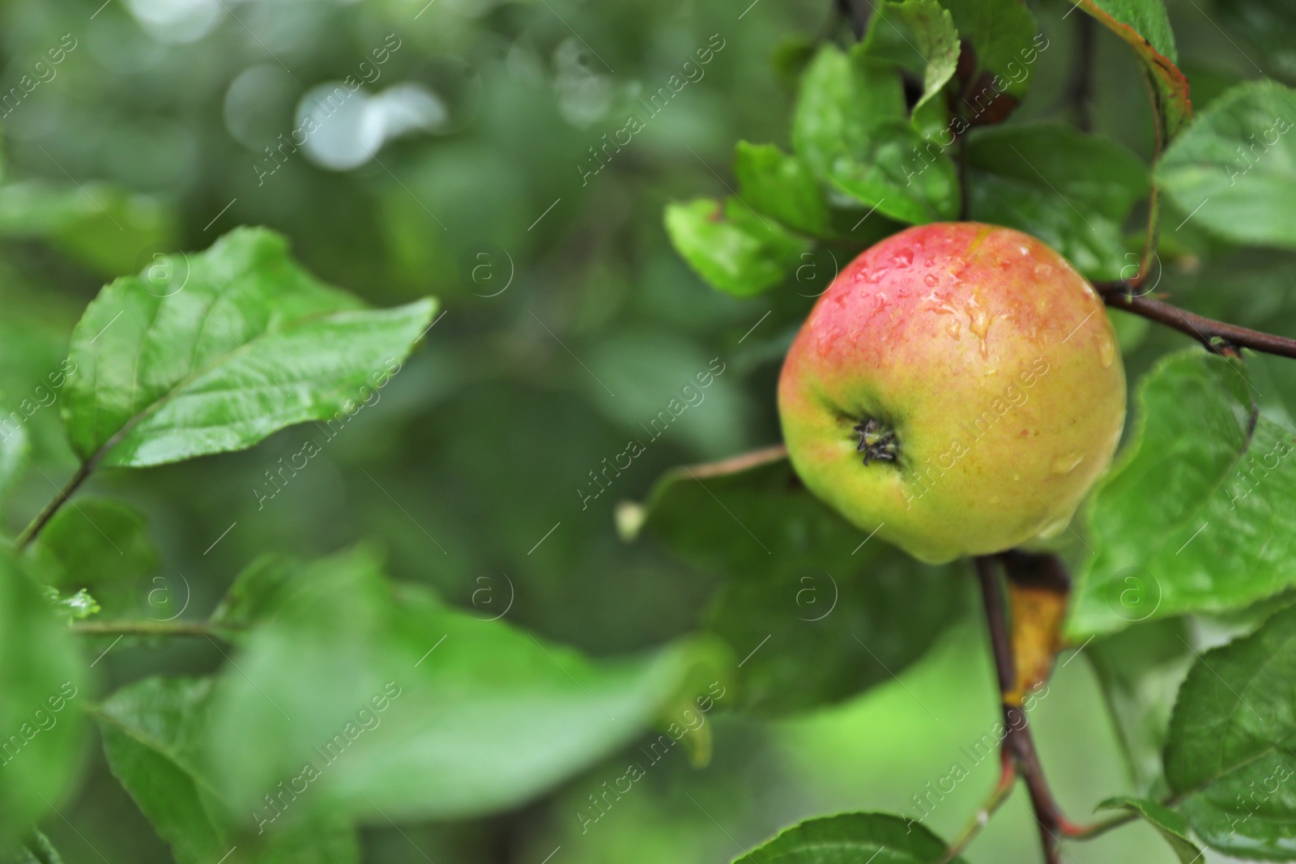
- nearest to cam (the wet green leaf at 224,354|the green leaf at 424,702): green leaf
- the apple at 956,390 width (cm): 6.5
- the wet green leaf at 224,354 real width (cm): 4.0
